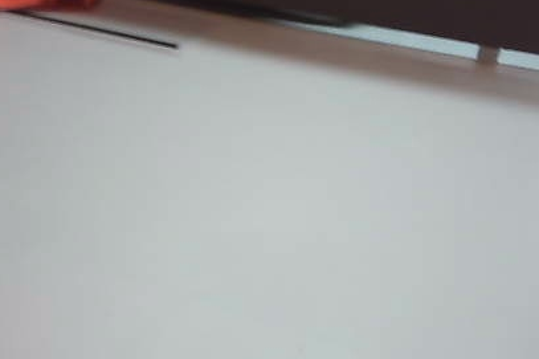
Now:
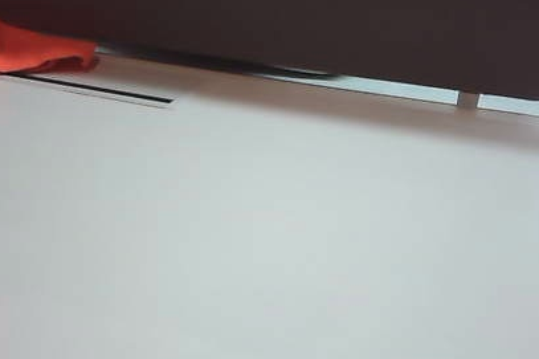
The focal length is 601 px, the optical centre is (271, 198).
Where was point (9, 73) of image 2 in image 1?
[8, 10]
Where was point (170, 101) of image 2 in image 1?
[176, 46]
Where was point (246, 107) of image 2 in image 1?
[257, 56]
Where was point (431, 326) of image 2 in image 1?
[448, 298]
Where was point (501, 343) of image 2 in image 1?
[520, 318]
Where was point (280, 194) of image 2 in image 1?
[292, 151]
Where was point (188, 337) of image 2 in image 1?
[200, 302]
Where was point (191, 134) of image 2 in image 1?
[199, 83]
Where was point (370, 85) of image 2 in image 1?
[385, 35]
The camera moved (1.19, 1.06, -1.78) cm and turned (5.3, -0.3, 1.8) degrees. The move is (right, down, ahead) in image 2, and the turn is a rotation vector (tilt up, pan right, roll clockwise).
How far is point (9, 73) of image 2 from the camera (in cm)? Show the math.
In image 1: (8, 10)
Lens distortion: small
Without the rotation = (8, 10) rotated by (-5.3, 0.3, -1.8) degrees = (13, 78)
Parallax in y = 78 - 73 = 5 px, too small to triangulate
Depth ≈ 74.6 cm
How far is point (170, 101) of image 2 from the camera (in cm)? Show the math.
In image 1: (176, 46)
Lens distortion: small
Without the rotation = (176, 46) rotated by (-5.3, 0.3, -1.8) degrees = (177, 107)
Parallax in x = 177 - 170 = 7 px, too small to triangulate
Depth ≈ 69.0 cm
